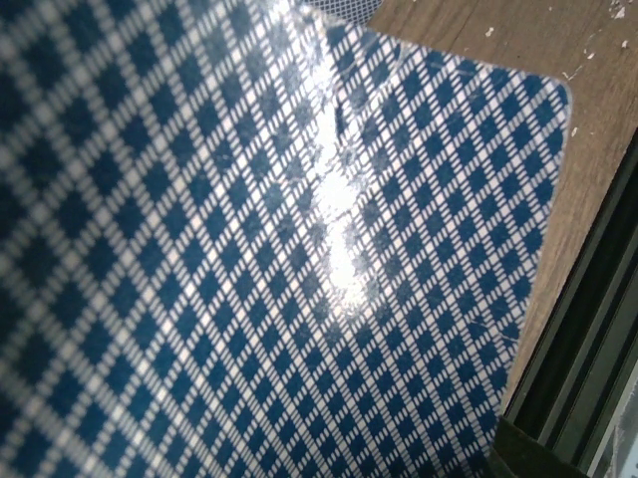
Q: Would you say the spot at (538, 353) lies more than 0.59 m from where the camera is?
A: No
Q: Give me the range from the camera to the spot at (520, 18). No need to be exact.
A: Roughly 30 cm
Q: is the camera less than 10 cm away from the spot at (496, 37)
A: No
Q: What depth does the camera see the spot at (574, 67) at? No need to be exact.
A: Roughly 31 cm
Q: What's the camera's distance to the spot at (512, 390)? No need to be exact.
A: Roughly 29 cm
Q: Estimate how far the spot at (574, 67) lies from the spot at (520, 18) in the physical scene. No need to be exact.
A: Roughly 6 cm
